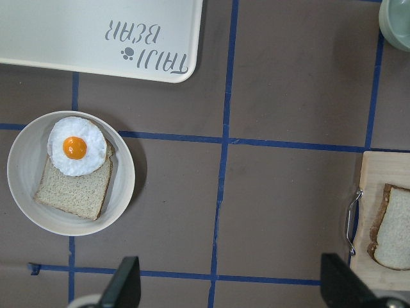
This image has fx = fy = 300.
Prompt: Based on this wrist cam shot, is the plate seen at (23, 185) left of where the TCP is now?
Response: Yes.

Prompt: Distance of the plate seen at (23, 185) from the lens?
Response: 478 mm.

